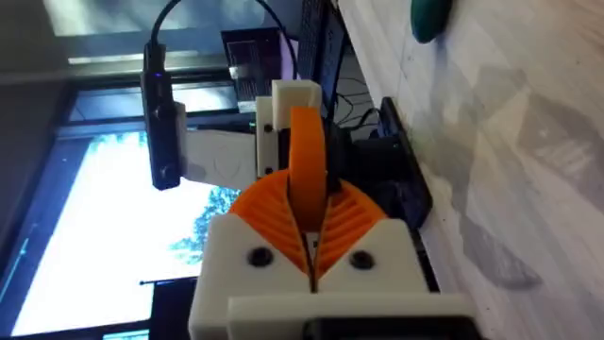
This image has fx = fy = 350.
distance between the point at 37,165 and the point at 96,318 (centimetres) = 151
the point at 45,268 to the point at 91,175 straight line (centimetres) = 86
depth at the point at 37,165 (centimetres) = 289
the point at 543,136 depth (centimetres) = 23
